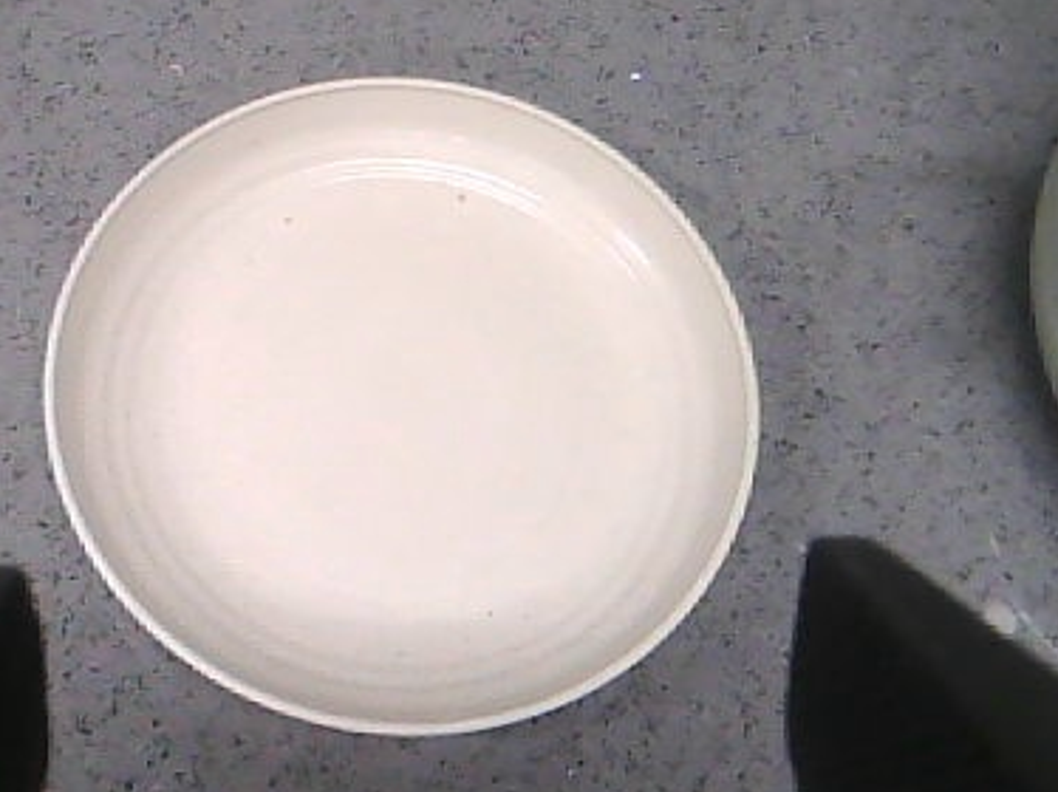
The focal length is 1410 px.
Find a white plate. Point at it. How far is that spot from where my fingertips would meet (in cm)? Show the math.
Where the fingertips would meet: pixel (416, 647), depth ~ 12.0 cm
White plate: pixel (405, 411), depth ~ 39.9 cm
Forward = object depth - fingertip depth = 39.9 - 12.0 = 27.9 cm
Right of the fingertips ~ -0.2 cm
Down from the fingertips ~ 0.3 cm
Distance = sqrt(forward**2 + right**2 + down**2) = sqrt(27.9**2 + (-0.2)**2 + 0.3**2) = 27.9 cm
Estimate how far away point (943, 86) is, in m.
0.483
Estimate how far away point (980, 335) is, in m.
0.437
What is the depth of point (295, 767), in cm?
35.6
